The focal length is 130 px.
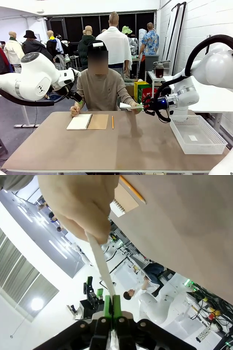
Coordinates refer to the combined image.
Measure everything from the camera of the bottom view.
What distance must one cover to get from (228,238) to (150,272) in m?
2.745

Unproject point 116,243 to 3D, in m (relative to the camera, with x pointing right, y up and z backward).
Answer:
(0.003, 0.351, -2.510)

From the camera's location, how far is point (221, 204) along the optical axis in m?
0.121

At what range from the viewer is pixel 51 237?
15.039ft

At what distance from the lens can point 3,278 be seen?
358.7 cm

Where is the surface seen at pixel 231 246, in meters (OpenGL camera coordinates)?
(0.179, 0.025, -0.155)

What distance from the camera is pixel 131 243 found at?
242.8 cm

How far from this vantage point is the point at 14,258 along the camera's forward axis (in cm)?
360.1

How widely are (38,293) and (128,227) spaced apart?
460.4 cm

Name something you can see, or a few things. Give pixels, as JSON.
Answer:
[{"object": "paper", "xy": [100, 260]}]

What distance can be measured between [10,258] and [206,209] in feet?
16.472

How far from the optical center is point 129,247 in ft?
8.068

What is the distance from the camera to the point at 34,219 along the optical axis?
14.159ft

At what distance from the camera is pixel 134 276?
291.5 cm

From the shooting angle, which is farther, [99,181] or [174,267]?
[174,267]

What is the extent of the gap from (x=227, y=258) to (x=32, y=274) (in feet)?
15.745

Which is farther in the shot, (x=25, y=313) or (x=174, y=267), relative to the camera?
(x=25, y=313)

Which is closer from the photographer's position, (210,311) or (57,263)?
(210,311)
